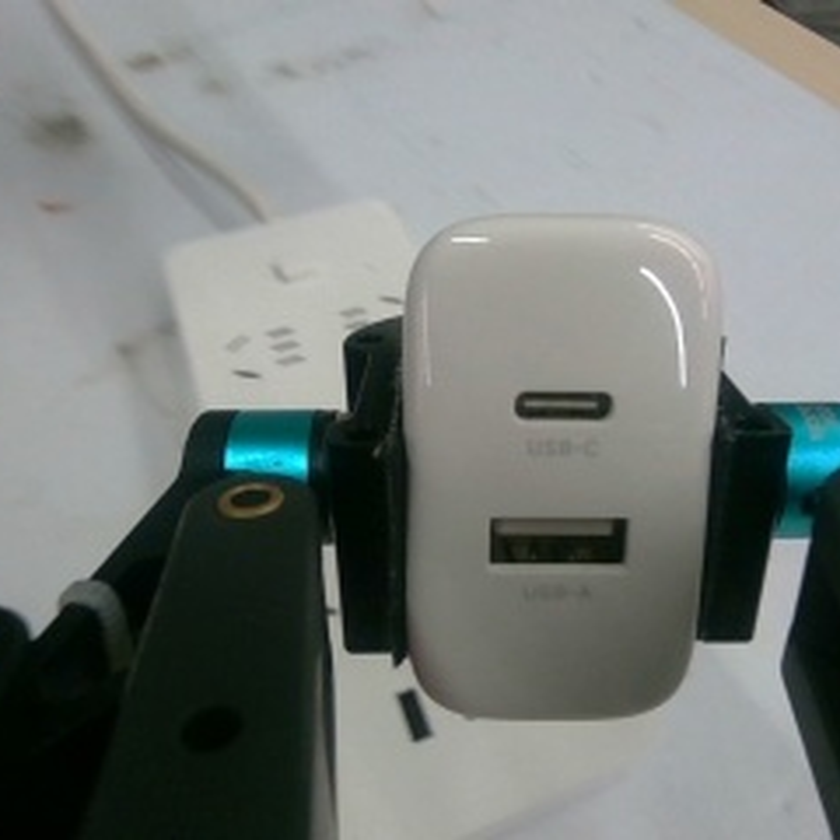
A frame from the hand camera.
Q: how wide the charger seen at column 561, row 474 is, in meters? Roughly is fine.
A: ~0.03 meters
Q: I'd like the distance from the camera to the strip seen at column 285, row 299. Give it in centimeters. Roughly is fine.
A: ~26 centimeters
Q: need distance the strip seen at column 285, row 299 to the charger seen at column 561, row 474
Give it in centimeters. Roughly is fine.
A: ~19 centimeters
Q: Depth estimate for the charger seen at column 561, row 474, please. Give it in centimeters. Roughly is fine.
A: ~9 centimeters
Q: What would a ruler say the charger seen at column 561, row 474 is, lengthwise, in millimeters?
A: ~59 millimeters
